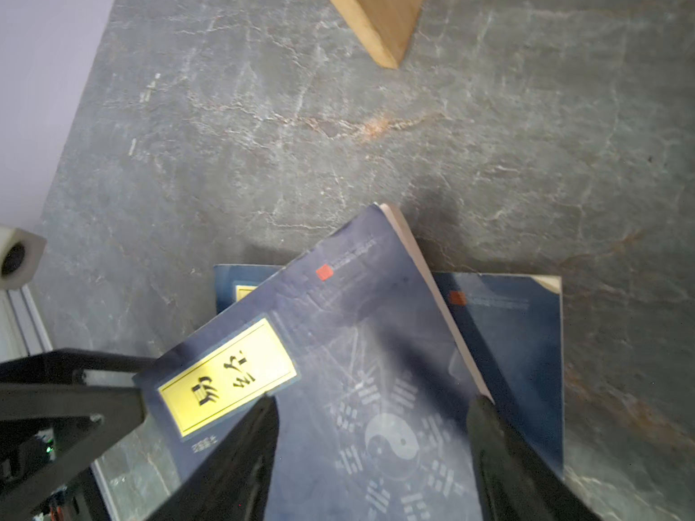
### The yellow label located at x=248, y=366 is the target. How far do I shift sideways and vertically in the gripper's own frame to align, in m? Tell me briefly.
It's 0.063 m to the left and 0.038 m down.

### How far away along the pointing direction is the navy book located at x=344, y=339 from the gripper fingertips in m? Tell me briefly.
Around 0.043 m to go.

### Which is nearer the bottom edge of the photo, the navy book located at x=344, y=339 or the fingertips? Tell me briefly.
The fingertips are nearer the bottom of the photo than the navy book located at x=344, y=339.

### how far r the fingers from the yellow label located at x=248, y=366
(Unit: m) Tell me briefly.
The gap is 0.091 m.

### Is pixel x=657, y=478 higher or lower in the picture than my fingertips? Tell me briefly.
Pixel x=657, y=478 is lower in the picture.

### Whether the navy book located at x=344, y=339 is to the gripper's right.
no

